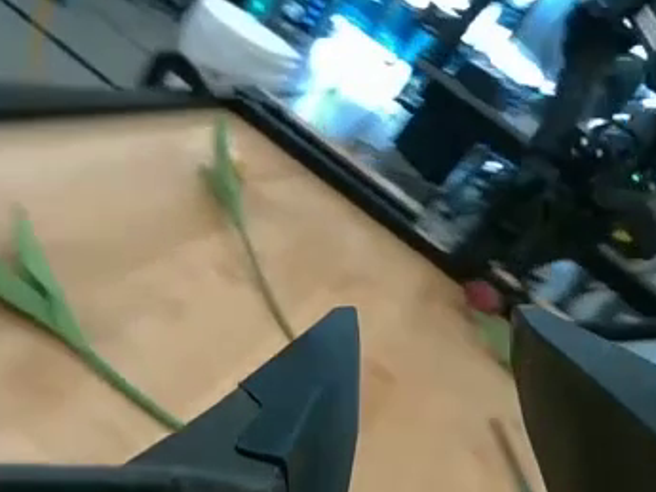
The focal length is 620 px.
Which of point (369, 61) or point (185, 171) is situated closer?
point (185, 171)

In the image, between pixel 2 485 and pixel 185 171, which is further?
pixel 185 171

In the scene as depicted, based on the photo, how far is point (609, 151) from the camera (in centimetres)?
55.9

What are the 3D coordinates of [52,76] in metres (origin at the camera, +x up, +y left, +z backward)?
(0.701, 1.133, -2.609)

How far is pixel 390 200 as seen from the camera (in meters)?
0.804

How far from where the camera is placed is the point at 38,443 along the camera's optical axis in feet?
0.938

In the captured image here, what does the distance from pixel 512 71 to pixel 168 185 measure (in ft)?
2.901

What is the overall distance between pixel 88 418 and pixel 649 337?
0.647 m

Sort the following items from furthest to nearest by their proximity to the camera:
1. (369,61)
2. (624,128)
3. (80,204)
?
(369,61) → (624,128) → (80,204)

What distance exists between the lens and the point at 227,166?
57.5 cm

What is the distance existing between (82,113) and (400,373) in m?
0.354

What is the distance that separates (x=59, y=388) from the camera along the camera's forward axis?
0.315 m

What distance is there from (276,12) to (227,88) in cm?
423.1

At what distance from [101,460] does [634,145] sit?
498mm

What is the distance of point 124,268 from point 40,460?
6.34 inches

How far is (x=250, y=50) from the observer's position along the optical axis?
237.4cm

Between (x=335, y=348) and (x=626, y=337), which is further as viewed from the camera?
(x=626, y=337)

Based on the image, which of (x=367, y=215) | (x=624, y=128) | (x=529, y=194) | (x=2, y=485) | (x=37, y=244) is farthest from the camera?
(x=367, y=215)

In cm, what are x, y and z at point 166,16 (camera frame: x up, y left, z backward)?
(158.8, 110.6, -429.6)

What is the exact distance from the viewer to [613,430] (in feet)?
0.216

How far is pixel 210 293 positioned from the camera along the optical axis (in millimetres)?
451

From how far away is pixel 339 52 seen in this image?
463.4 cm

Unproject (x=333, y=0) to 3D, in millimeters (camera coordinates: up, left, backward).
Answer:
(1823, -48, -4544)
